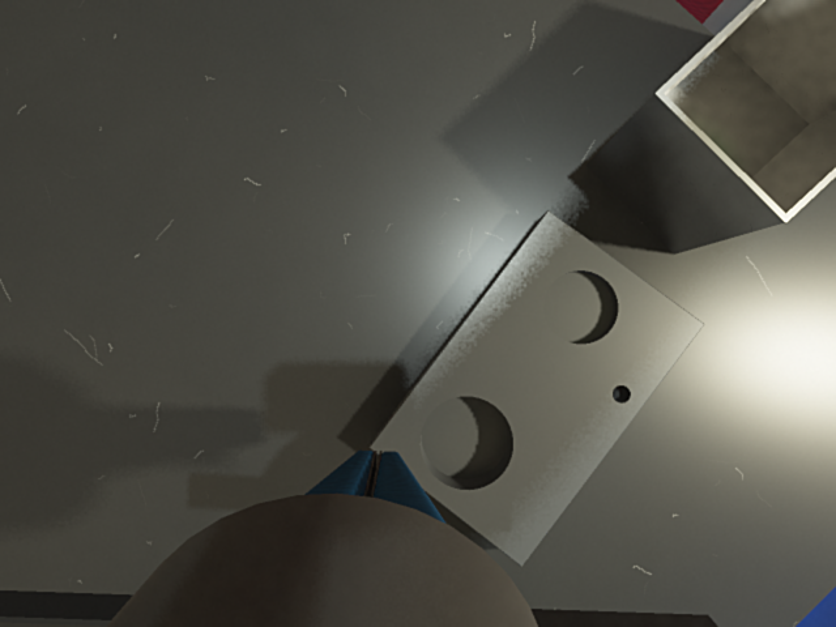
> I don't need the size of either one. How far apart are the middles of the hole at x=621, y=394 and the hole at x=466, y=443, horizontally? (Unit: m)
approximately 0.067 meters
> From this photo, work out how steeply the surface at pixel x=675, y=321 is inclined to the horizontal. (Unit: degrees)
approximately 0°
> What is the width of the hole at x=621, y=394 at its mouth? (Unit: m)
approximately 0.007 meters
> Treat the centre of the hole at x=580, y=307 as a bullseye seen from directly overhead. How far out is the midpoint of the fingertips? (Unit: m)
approximately 0.097 meters
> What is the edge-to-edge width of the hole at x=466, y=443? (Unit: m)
approximately 0.039 meters
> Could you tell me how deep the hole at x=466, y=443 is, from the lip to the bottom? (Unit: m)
approximately 0.011 meters
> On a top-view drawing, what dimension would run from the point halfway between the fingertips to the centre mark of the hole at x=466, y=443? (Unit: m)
approximately 0.032 meters
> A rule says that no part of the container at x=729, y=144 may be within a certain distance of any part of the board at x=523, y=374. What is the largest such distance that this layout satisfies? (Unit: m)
approximately 0.022 meters
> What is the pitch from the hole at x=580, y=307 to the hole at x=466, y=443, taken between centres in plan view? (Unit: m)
approximately 0.074 meters
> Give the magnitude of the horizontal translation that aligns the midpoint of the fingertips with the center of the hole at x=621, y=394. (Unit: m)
approximately 0.098 meters
